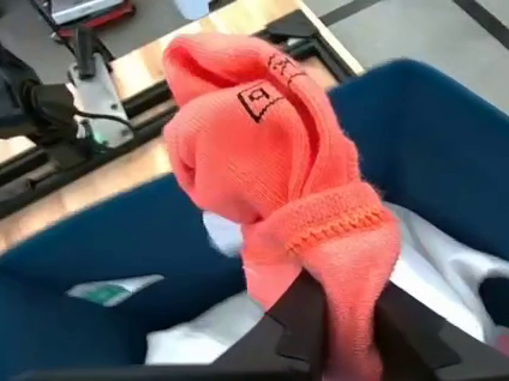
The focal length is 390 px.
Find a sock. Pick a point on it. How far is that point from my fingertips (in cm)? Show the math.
Where the fingertips would meet: at (343, 284), depth ≈ 10.9 cm
Sock: at (263, 155), depth ≈ 9.8 cm
Forward = object depth − fingertip depth = 9.8 − 10.9 = -1.1 cm
Right of the fingertips ≈ -2.1 cm
Down from the fingertips ≈ -3.4 cm
Straight-line distance = √(forward² + right² + down²) = √((-1.1)² + (-2.1)² + (-3.4)²) = 4.1 cm
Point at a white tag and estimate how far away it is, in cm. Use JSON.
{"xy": [106, 292], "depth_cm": 24.9}
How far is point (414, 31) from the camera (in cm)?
152.5
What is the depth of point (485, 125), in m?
0.196
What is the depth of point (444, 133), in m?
0.223
